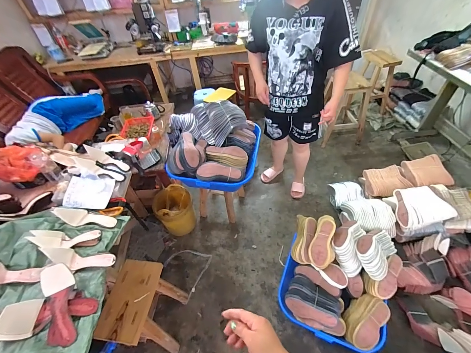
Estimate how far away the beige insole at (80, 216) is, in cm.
95.7
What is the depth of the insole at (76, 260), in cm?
80.1
